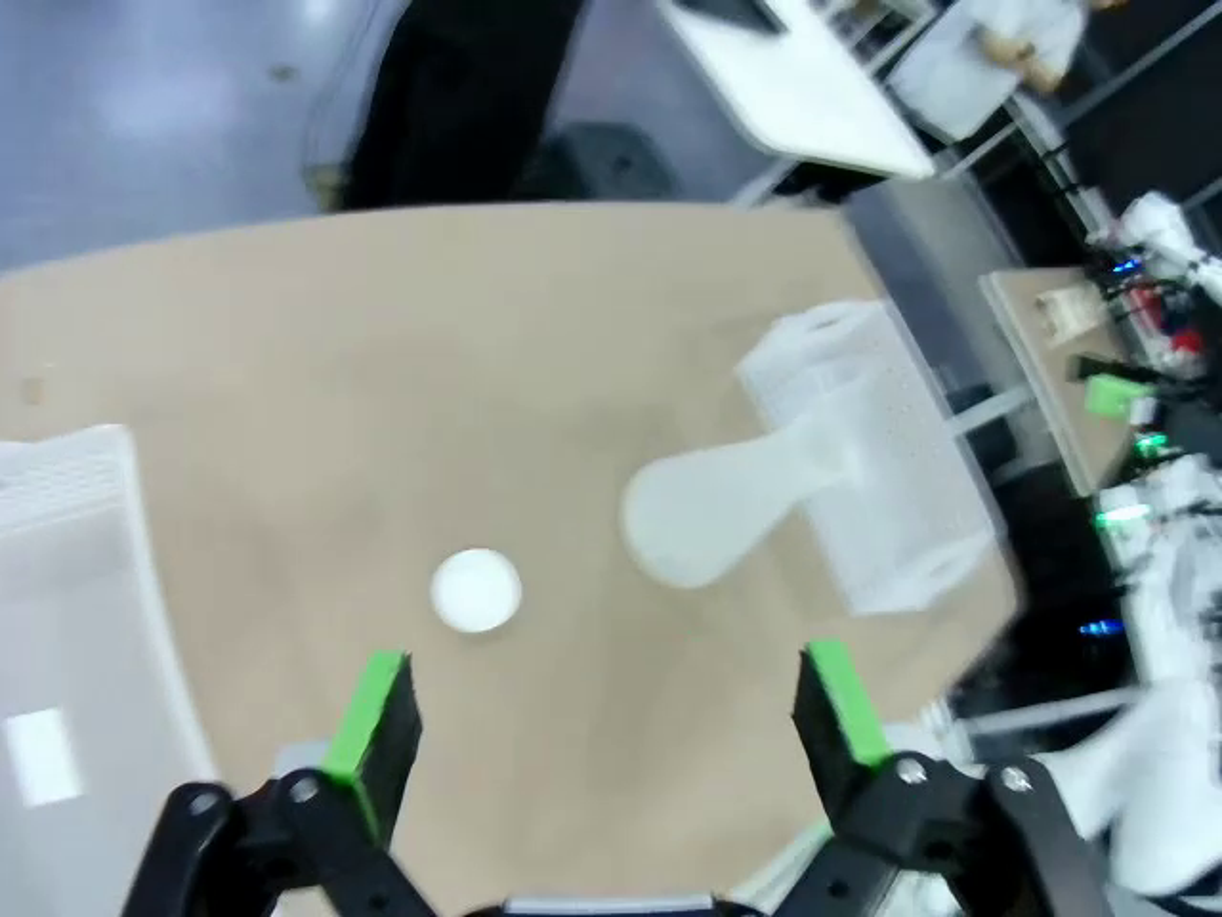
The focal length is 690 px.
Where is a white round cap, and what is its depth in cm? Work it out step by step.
Location: (478, 583)
Endpoints: (432, 590), (520, 590)
Size in the image = 520 - 432 = 88 px
True size: about 5.8 cm
Depth = focal length * true size / size in the image = 690 * 5.8 / 88 = 45.5 cm
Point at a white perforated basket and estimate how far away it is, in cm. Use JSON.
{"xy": [905, 526], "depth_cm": 71.4}
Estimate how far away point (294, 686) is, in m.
0.358
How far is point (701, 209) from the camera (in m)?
0.730
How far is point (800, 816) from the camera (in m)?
0.507
